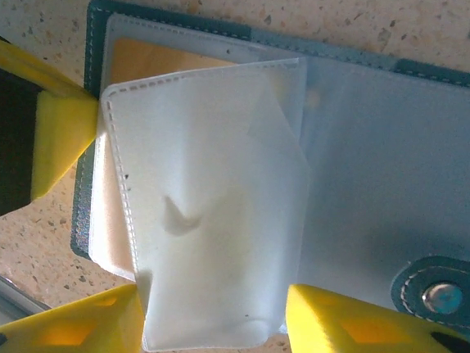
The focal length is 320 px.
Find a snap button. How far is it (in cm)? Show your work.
Pixel: (440, 295)
Endpoints: (442, 282), (442, 314)
Size in pixels = 314 - 282 = 32 px
Actual size ~ 1.0 cm
Distance from the camera = focal length * actual size / size in pixels = 320 * 1.0 / 32 = 10.0 cm
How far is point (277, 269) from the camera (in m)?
0.111
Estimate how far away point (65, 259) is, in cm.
15.5
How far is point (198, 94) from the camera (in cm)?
9.5
